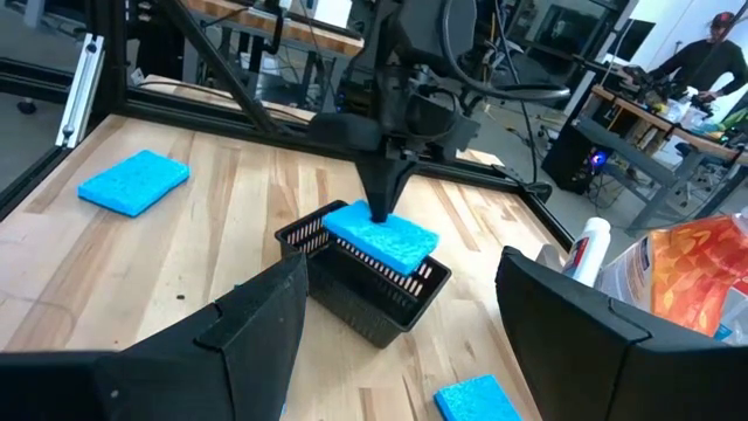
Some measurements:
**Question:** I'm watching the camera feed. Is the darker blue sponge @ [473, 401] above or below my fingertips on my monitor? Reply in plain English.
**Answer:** In the frame, the darker blue sponge @ [473, 401] is below the fingertips.

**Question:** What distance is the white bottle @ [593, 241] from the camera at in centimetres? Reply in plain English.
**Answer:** It's about 42.9 centimeters away.

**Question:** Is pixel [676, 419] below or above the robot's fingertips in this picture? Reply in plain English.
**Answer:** In the picture, pixel [676, 419] is below the robot's fingertips.

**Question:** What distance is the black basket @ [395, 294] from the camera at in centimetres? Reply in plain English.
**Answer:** It's about 42.0 centimeters away.

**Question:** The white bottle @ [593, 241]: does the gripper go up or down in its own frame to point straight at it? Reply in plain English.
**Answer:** Go down.

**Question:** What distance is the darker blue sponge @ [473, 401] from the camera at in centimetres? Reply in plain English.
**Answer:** It's about 32.8 centimeters away.

